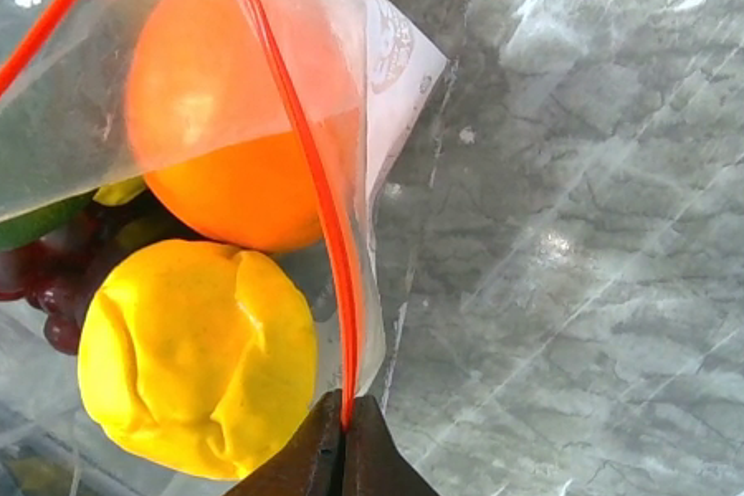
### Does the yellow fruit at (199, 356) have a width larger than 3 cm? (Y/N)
Y.

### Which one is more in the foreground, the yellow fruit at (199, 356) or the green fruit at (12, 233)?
the yellow fruit

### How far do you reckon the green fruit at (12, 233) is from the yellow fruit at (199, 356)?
approx 10.6 cm

